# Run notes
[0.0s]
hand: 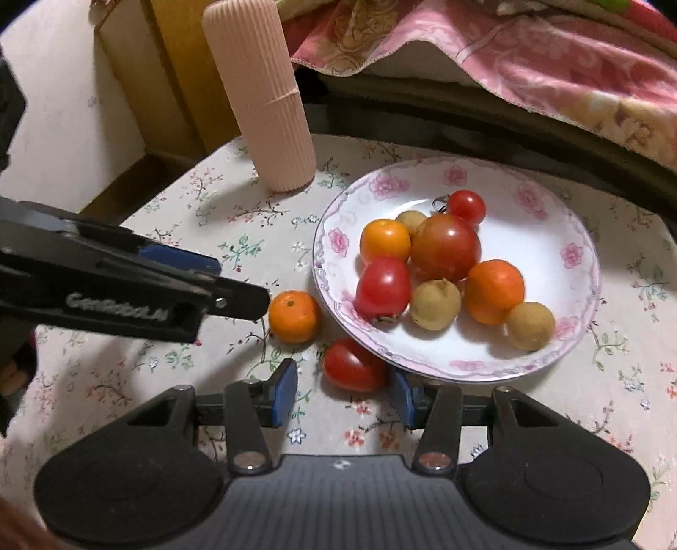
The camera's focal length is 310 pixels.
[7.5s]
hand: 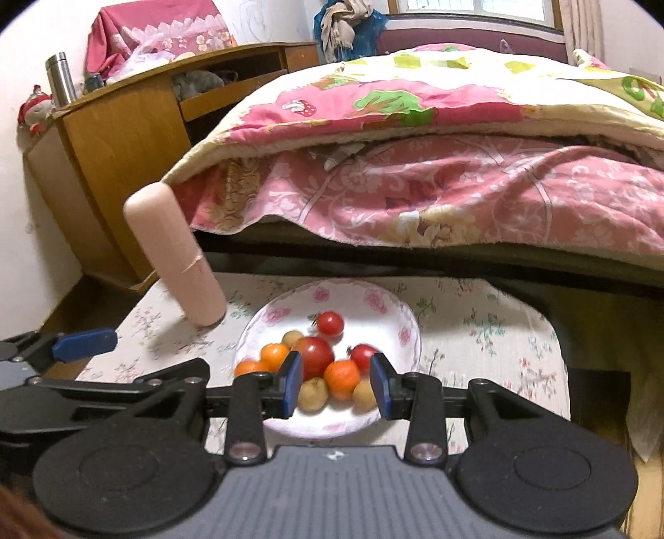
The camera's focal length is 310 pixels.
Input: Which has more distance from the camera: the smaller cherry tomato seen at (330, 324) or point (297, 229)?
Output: Point (297, 229), it's more distant.
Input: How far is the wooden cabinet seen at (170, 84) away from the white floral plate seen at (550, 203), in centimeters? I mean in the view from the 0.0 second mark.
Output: Approximately 70.3 centimeters.
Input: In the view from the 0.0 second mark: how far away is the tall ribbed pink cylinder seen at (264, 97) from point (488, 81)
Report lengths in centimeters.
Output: They're about 16.5 centimeters apart.
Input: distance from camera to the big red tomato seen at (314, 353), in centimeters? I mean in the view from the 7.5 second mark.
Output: Roughly 27.3 centimeters from the viewpoint.
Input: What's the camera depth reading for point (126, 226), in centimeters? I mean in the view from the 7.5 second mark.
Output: 63.9 centimeters.
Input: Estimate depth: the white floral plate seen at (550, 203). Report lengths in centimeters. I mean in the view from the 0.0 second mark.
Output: That's 18.5 centimeters.
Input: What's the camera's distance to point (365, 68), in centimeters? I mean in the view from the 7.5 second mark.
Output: 48.8 centimeters from the camera.
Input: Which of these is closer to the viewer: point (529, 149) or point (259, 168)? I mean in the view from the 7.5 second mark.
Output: Point (529, 149), by the look of it.
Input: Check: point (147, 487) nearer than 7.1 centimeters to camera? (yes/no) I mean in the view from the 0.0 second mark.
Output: yes
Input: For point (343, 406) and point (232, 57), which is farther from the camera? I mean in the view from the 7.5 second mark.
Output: Probably point (232, 57).
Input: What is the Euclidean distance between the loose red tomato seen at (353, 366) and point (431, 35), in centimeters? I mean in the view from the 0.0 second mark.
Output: About 21.1 centimeters, straight-line.
